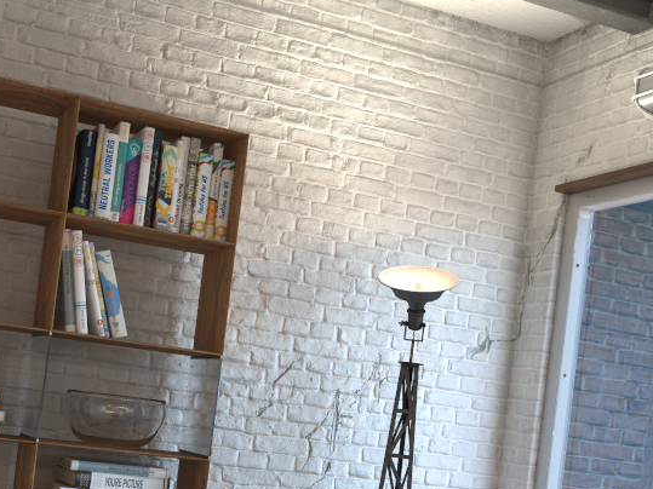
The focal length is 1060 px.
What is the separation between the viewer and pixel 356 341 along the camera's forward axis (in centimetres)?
470

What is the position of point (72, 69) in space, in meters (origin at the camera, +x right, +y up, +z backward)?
(-1.01, 0.69, -4.27)

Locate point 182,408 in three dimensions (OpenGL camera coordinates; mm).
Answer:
(-598, -677, -4316)

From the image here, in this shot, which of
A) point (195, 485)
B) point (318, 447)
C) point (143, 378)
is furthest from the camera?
point (318, 447)

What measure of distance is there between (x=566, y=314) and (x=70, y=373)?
86.6 inches

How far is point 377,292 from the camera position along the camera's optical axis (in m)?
4.77

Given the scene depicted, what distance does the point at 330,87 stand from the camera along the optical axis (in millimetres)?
4765

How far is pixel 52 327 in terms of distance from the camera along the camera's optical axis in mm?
4125

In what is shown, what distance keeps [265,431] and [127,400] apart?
2.71ft

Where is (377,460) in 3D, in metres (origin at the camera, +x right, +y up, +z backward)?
(0.23, -0.97, -4.68)

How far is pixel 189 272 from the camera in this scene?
4396mm

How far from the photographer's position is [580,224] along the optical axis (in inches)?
192

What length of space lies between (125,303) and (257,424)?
768 mm

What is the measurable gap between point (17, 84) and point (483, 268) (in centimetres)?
231

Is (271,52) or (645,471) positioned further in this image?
(271,52)

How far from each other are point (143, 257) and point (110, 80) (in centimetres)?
72

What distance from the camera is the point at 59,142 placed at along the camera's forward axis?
405cm

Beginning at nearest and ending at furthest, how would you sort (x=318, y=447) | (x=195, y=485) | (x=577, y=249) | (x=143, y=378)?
(x=195, y=485) < (x=143, y=378) < (x=318, y=447) < (x=577, y=249)

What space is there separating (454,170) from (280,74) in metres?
0.94

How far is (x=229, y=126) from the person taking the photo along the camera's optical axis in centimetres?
454

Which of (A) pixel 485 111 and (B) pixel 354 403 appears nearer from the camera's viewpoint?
(B) pixel 354 403

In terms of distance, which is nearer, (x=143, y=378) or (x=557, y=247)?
(x=143, y=378)

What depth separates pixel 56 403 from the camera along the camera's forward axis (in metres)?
4.10
